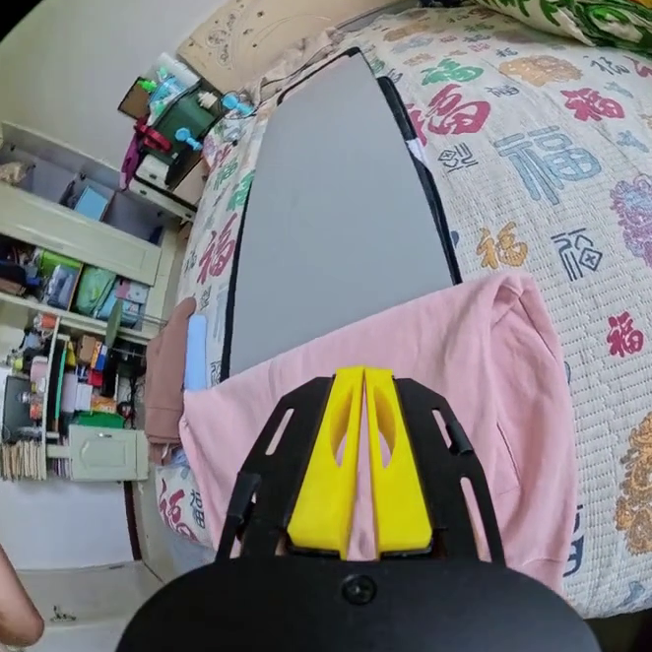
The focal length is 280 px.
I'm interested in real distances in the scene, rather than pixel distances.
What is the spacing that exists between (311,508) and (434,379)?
176 millimetres

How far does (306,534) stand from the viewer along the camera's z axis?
5.4cm

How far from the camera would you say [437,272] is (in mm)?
249

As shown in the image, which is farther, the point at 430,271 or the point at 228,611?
the point at 430,271

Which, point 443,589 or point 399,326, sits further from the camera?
point 399,326

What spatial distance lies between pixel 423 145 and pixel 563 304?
0.267 metres

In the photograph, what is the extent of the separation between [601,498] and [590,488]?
1.3 cm

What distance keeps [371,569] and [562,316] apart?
229mm

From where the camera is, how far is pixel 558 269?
0.177 m

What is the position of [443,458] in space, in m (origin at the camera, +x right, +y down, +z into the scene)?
(0.034, 0.037, 0.068)

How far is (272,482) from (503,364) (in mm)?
192

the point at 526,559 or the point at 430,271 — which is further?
the point at 430,271

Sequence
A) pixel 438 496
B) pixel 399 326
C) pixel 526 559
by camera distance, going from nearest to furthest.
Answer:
pixel 438 496 < pixel 526 559 < pixel 399 326

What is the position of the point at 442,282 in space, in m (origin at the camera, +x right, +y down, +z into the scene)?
(0.106, -0.044, 0.243)

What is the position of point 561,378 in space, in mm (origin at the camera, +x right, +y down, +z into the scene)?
(172, 32, 153)

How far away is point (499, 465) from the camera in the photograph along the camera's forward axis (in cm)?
16.0

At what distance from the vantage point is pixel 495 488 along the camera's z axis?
0.507ft

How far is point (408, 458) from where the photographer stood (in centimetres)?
7.0

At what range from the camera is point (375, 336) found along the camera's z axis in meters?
0.254

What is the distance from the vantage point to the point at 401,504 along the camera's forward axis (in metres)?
0.057

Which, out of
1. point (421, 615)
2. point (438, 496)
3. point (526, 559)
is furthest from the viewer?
point (526, 559)

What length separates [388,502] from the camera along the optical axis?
5.8 cm

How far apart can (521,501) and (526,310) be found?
14.9cm
